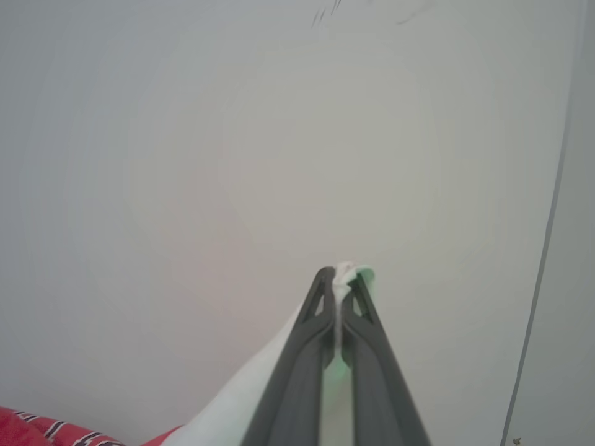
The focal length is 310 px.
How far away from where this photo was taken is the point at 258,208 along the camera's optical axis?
0.379m

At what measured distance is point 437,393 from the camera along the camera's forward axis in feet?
1.153

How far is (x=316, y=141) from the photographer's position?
359 millimetres

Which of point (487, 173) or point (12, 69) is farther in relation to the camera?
point (12, 69)

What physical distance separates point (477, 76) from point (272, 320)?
0.384 metres

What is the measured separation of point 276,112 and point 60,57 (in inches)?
11.34

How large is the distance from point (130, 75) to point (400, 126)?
1.099ft

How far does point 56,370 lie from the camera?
17.42 inches

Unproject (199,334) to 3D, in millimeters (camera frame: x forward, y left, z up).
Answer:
(407, 123, -142)

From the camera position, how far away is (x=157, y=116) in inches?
15.46

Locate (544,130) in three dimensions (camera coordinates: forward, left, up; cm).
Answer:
(33.5, -30.0, 11.3)

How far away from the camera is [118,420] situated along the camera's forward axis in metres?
0.435

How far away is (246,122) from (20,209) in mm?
320

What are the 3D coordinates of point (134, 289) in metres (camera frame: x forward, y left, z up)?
(0.416, 0.207, -0.085)

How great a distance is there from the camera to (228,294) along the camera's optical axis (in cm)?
39.2

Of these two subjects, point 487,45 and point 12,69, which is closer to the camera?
point 487,45

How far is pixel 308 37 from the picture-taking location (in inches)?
14.29

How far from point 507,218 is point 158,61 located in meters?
0.469

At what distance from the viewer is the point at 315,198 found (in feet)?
1.196

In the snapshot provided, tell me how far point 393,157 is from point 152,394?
1.430ft
